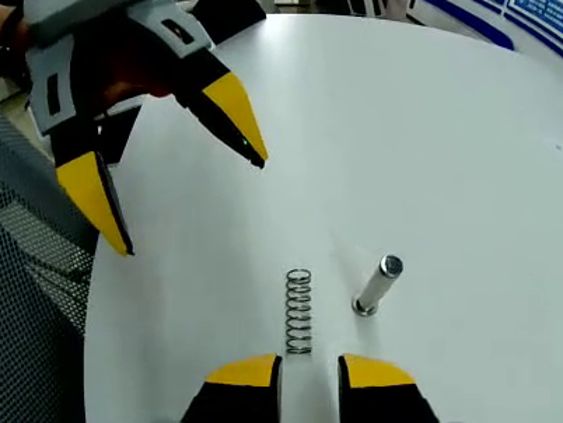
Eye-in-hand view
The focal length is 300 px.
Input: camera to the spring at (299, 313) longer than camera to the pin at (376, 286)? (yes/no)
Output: Yes
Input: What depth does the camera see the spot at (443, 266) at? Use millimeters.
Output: 190
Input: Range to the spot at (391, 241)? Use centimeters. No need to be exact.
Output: 20
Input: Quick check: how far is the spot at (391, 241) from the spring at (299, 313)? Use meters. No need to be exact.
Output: 0.09
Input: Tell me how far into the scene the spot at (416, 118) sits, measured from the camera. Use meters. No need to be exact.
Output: 0.30
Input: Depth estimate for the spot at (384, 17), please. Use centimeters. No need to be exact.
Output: 198
